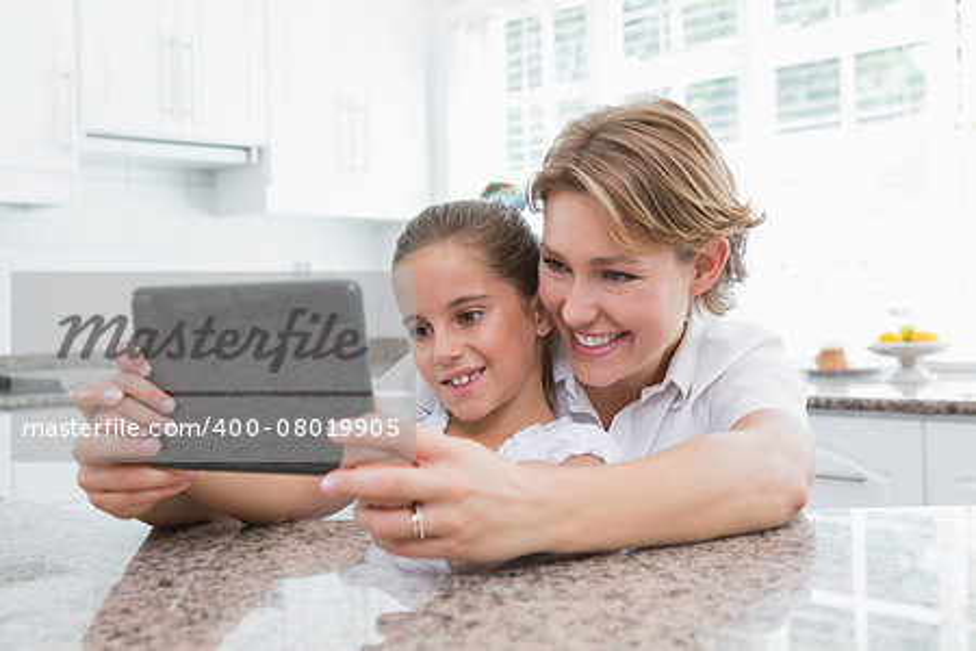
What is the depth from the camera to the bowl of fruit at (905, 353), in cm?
277.0
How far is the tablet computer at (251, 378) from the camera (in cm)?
71.5
